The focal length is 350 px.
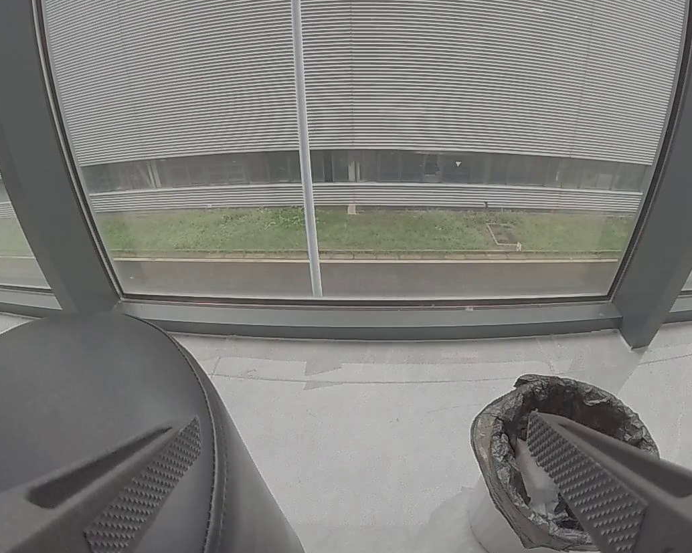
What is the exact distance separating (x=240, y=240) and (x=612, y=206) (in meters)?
0.85

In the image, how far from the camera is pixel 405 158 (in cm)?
62.7

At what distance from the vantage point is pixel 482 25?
1.547ft

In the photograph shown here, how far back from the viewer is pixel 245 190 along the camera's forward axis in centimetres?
68.2

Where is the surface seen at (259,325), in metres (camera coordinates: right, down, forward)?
(-0.202, 0.115, 0.800)

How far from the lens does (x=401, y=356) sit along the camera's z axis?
761mm

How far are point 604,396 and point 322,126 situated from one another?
2.053 ft

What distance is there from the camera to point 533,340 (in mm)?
768

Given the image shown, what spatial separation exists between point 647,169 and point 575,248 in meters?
0.25

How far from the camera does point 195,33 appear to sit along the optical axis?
1.639 ft

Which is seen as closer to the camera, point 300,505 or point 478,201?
point 300,505

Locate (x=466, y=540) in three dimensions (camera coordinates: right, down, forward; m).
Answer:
(0.176, 0.405, 0.439)

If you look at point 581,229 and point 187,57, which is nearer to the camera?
point 187,57

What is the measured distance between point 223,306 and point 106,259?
1.082 feet

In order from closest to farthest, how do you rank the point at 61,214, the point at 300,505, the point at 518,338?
the point at 300,505 → the point at 61,214 → the point at 518,338

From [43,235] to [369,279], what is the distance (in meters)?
0.72

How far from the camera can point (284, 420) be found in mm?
643

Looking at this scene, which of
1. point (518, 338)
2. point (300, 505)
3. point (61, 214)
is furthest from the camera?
point (518, 338)

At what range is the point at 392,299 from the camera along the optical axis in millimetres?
827

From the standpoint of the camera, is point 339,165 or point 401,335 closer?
point 339,165

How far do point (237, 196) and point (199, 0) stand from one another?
1.259ft

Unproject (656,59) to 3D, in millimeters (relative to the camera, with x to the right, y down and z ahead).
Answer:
(618, -419, 452)

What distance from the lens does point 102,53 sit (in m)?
0.51
